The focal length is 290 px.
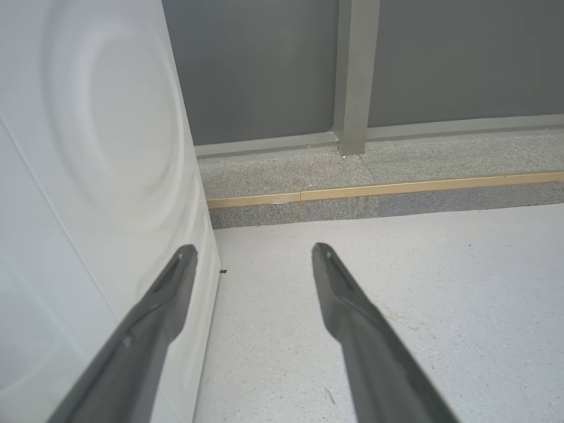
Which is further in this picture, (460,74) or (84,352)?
(460,74)

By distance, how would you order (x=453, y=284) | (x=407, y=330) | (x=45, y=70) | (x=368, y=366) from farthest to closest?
1. (x=453, y=284)
2. (x=407, y=330)
3. (x=45, y=70)
4. (x=368, y=366)

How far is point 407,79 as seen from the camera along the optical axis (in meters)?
1.150

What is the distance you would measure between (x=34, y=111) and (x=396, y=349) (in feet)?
0.883

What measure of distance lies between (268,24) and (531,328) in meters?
1.131

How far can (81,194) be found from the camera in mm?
243

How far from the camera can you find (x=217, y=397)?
0.520 meters

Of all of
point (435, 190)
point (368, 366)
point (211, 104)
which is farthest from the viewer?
point (211, 104)

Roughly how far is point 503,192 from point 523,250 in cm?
21.9

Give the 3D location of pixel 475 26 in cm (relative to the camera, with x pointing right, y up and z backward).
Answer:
(66.9, 64.0, -107.6)

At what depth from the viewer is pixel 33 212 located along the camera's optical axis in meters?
0.188

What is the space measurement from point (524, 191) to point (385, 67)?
2.061 feet

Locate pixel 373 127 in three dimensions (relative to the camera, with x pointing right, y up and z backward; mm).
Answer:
(367, 338, -1238)

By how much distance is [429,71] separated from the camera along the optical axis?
1.142 meters

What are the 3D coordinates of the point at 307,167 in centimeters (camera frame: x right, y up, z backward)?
(8.9, 15.9, -107.3)

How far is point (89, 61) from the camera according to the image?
0.274 m

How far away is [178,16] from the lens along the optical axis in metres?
0.978

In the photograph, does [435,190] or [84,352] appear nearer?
[84,352]

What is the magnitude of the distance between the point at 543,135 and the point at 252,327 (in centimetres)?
135.1

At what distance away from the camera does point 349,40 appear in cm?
95.7

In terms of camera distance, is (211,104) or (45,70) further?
(211,104)

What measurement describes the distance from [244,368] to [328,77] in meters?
1.017

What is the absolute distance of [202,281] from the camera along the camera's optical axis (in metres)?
0.634
